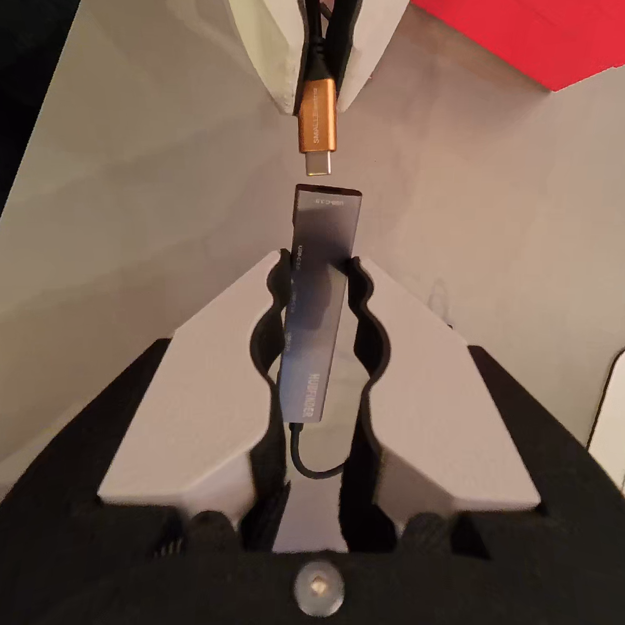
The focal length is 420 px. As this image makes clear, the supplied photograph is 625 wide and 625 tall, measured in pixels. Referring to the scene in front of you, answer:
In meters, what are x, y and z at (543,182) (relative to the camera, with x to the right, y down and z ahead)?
(0.183, -0.103, 0.326)

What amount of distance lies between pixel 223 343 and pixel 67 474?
0.037 meters

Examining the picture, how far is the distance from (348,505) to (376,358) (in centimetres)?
23.2

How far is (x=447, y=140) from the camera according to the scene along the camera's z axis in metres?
0.303

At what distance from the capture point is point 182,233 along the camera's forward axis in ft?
0.853

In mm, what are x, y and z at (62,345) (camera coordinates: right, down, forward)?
(-145, 19, 245)

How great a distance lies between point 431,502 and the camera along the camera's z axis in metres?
0.065

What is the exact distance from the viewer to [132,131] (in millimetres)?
250

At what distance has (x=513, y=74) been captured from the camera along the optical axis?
1.033 ft

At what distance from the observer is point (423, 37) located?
0.295 metres

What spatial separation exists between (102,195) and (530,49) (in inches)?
11.96

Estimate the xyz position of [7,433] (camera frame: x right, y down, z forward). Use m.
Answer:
(-0.172, 0.068, 0.240)

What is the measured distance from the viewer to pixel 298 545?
0.941 feet

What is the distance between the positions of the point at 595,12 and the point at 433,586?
0.318 m

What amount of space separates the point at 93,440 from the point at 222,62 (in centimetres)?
26.2

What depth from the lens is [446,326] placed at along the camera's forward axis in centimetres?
9.9

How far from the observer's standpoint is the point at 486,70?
0.309m
